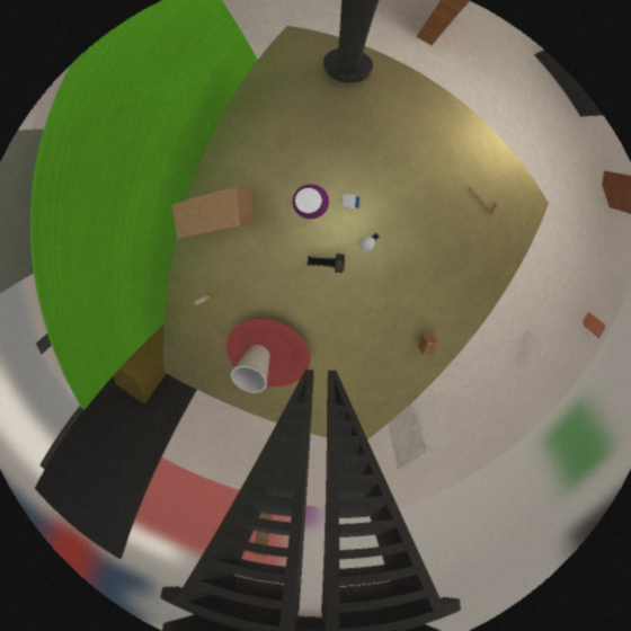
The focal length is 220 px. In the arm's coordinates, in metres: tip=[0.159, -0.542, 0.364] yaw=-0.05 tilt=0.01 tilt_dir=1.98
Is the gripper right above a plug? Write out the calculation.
Plug: pixel (350, 202)
Going straight down, the gripper lands at: (324, 254)
Offset right in the image ≈ 0.044 m
Offset up in the image ≈ 0.098 m
Image right, in the arm's axes = (cos(yaw), sin(yaw)) = (cos(-0.05), sin(-0.05)) = (0.999, -0.050)
Image up, in the arm's axes = (-sin(yaw), cos(yaw)) = (0.050, 0.999)
Move = offset right × image right + offset up × image up = 0.044 × (0.999, -0.050) + 0.098 × (0.050, 0.999) = (0.049, 0.096) m
Goal = tip + move = (0.159, -0.542) + (0.049, 0.096) = (0.208, -0.446) m
Length of the move = √(0.049² + 0.096²) = 0.108 m
Lined up (within 0.02 m)? 0.108 ≥ 0.02, so no
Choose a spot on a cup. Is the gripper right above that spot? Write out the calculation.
Cup: pixel (250, 376)
Going straight down, the gripper lands at: (324, 254)
Offset right in the image ≈ -0.162 m
Offset up in the image ≈ -0.264 m
Image right, in the arm's axes = (cos(yaw), sin(yaw)) = (cos(-0.05), sin(-0.05)) = (0.999, -0.050)
Image up, in the arm's axes = (-sin(yaw), cos(yaw)) = (0.050, 0.999)
Move = offset right × image right + offset up × image up = -0.162 × (0.999, -0.050) + (-0.264) × (0.050, 0.999) = (-0.175, -0.256) m
Goal = tip + move = (0.159, -0.542) + (-0.175, -0.256) = (-0.016, -0.798) m
Length of the move = √((-0.175)² + (-0.256)²) = 0.310 m
Lined up (within 0.02 m)? 0.310 ≥ 0.02, so no
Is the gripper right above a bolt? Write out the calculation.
Bolt: pixel (336, 263)
Going straight down, the gripper lands at: (324, 254)
Offset right in the image ≈ 0.020 m
Offset up in the image ≈ -0.009 m
Image right, in the arm's axes = (cos(yaw), sin(yaw)) = (cos(-0.05), sin(-0.05)) = (0.999, -0.050)
Image up, in the arm's axes = (-sin(yaw), cos(yaw)) = (0.050, 0.999)
Move = offset right × image right + offset up × image up = 0.020 × (0.999, -0.050) + (-0.009) × (0.050, 0.999) = (0.020, -0.010) m
Goal = tip + move = (0.159, -0.542) + (0.020, -0.010) = (0.179, -0.552) m
Length of the move = √(0.020² + (-0.010)²) = 0.022 m
Lined up (within 0.02 m)? 0.022 ≥ 0.02, so no
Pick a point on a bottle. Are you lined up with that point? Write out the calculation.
Bottle: pixel (310, 201)
Going straight down, the gripper lands at: (324, 254)
Offset right in the image ≈ -0.018 m
Offset up in the image ≈ 0.093 m
Image right, in the arm's axes = (cos(yaw), sin(yaw)) = (cos(-0.05), sin(-0.05)) = (0.999, -0.050)
Image up, in the arm's axes = (-sin(yaw), cos(yaw)) = (0.050, 0.999)
Move = offset right × image right + offset up × image up = -0.018 × (0.999, -0.050) + 0.093 × (0.050, 0.999) = (-0.013, 0.094) m
Goal = tip + move = (0.159, -0.542) + (-0.013, 0.094) = (0.146, -0.448) m
Length of the move = √((-0.013)² + 0.094²) = 0.095 m
Lined up (within 0.02 m)? 0.095 ≥ 0.02, so no
